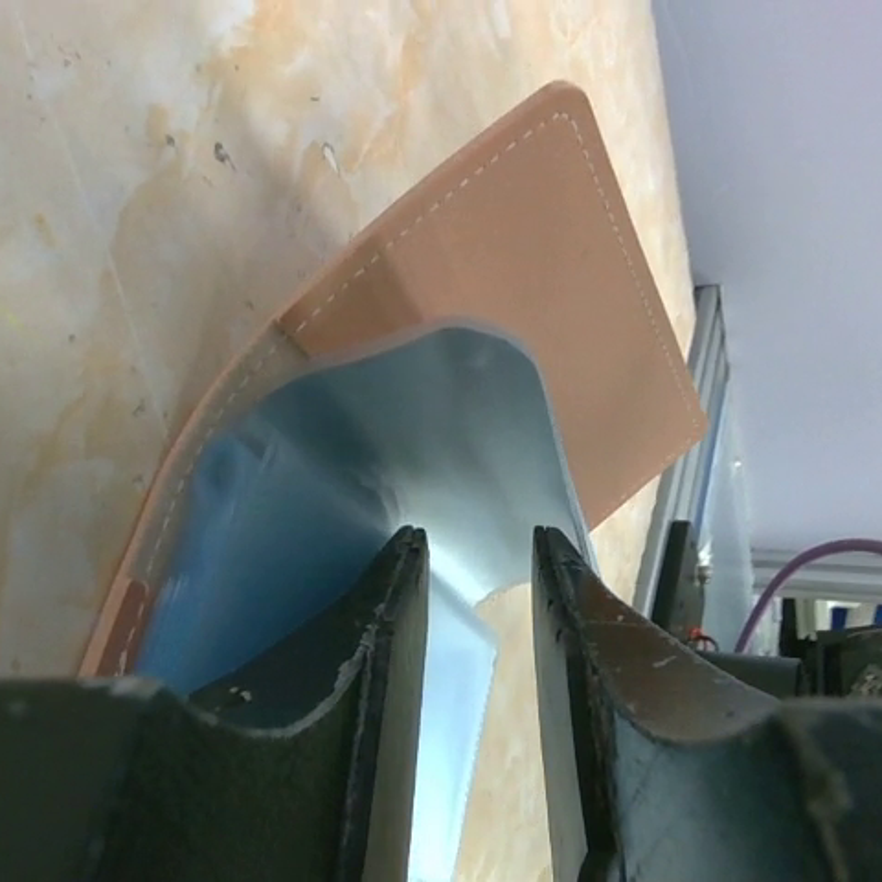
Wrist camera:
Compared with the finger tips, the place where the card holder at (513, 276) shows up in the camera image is higher.
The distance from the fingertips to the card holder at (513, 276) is 0.05 m.
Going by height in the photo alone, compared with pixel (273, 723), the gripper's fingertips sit higher.
